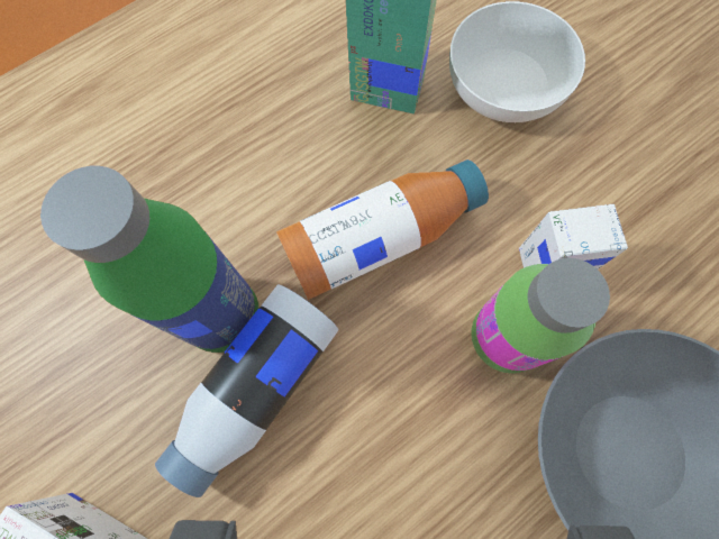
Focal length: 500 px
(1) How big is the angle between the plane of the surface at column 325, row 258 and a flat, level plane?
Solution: about 31°
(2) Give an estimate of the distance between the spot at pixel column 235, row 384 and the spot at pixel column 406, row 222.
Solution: about 13 centimeters
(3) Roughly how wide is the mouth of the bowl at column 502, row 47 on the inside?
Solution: about 8 centimeters
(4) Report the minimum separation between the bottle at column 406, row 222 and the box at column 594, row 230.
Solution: about 3 centimeters
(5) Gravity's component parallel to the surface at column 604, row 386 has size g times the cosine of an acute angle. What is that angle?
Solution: about 52°
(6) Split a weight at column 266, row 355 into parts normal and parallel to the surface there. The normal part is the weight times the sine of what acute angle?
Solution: about 83°
